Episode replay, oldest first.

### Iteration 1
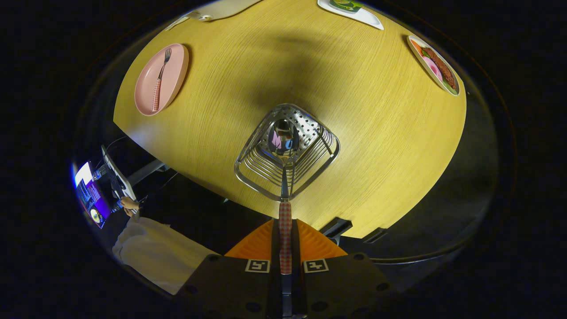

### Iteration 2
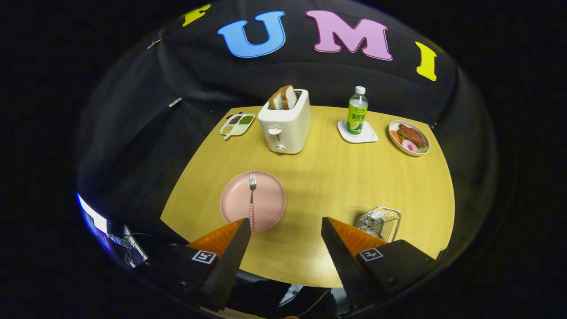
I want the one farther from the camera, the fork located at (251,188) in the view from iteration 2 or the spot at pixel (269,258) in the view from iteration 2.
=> the fork located at (251,188) in the view from iteration 2
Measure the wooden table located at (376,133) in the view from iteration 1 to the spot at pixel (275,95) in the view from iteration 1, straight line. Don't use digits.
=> seven inches
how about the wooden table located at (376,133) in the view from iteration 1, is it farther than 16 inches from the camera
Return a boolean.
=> false
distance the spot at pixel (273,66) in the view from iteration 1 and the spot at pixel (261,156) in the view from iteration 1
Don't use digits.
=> seven inches
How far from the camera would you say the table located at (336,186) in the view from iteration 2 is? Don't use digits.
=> sixteen inches
